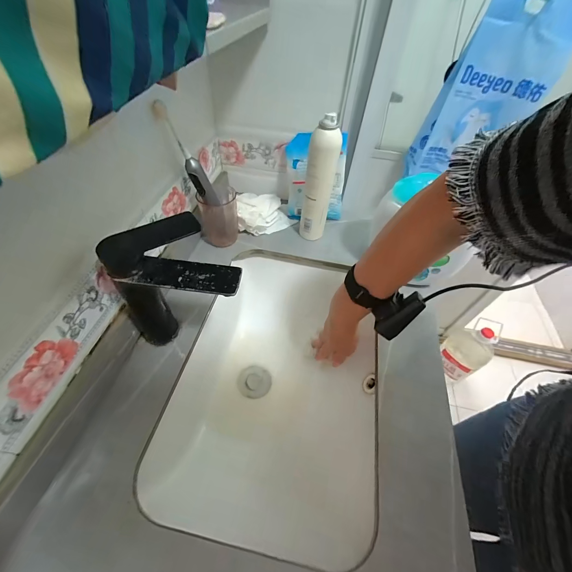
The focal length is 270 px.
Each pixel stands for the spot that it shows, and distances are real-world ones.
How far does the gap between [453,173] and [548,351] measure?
5.031ft

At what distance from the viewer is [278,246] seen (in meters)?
0.570

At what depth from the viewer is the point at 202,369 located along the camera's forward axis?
0.518 m

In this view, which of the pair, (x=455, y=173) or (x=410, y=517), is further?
(x=410, y=517)

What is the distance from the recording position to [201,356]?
52.5 cm

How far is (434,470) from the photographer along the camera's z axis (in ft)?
1.095

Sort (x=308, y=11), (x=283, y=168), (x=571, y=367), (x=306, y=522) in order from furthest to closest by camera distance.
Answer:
(x=571, y=367)
(x=283, y=168)
(x=308, y=11)
(x=306, y=522)

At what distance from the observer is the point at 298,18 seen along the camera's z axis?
0.427m

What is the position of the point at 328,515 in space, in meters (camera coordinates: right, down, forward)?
(0.052, 0.282, 0.334)

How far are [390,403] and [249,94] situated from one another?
2.119 ft

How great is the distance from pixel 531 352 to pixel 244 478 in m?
1.492

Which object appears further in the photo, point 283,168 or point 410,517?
point 283,168

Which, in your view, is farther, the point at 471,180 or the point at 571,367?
the point at 571,367

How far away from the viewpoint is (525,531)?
11.07 inches

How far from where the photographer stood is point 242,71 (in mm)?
535

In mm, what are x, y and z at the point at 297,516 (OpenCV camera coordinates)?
(14, 280, 331)

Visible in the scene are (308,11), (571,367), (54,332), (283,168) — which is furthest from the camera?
(571,367)

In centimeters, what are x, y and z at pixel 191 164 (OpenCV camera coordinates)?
(-15.4, -19.8, 44.5)

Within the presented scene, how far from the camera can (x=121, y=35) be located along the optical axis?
144mm

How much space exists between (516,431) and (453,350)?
0.880 m

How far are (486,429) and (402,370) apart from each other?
23.0 centimetres

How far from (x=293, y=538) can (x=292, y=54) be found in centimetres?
73.2

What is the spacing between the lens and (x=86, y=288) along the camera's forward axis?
1.057 feet
